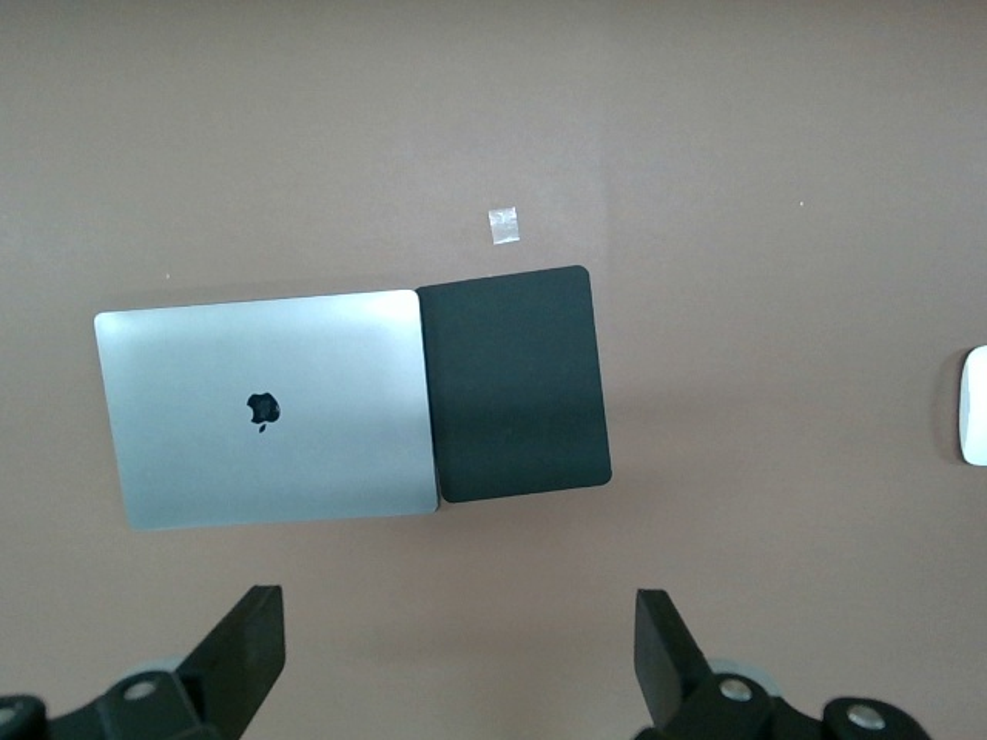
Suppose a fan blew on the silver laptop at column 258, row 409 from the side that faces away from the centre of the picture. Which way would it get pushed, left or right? right
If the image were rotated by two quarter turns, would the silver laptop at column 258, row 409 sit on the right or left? right
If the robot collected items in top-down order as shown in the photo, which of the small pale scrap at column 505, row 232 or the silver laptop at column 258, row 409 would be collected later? the silver laptop
